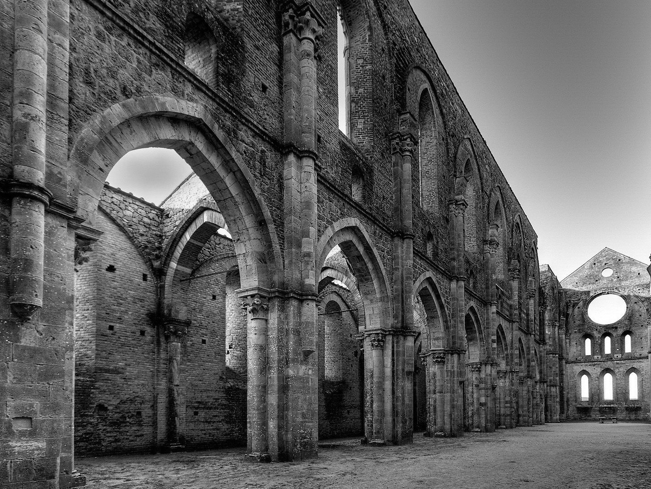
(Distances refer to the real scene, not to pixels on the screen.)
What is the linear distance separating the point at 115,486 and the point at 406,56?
1519 cm

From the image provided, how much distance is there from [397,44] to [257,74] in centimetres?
825

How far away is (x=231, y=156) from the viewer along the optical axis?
11165 mm

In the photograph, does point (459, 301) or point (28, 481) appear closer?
point (28, 481)

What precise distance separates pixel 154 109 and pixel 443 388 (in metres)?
15.2

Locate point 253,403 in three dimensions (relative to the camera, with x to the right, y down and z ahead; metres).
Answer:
(-1.32, 2.93, 11.81)

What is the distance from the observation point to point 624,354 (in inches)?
1865

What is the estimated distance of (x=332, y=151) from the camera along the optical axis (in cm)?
1486

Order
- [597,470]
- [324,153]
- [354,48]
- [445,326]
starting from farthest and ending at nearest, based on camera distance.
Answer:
[445,326]
[354,48]
[324,153]
[597,470]

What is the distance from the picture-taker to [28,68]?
23.3 feet

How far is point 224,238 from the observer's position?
59.3 feet

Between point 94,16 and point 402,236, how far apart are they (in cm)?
1117

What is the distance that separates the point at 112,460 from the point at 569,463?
30.1 feet

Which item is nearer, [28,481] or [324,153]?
[28,481]

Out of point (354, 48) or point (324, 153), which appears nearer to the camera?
point (324, 153)

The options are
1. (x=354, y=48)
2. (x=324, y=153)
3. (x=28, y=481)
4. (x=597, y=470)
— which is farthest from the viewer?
(x=354, y=48)

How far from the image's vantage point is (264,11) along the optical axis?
41.8ft

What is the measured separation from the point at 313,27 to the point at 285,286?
550cm

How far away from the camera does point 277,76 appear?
42.7ft

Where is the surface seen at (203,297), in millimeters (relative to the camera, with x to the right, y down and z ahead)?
(-3308, 1430, 17481)

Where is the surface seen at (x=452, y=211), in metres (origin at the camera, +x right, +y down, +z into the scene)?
(4.77, -1.23, 23.54)

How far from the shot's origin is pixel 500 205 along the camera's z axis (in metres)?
32.1

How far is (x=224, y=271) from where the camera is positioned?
57.2 ft
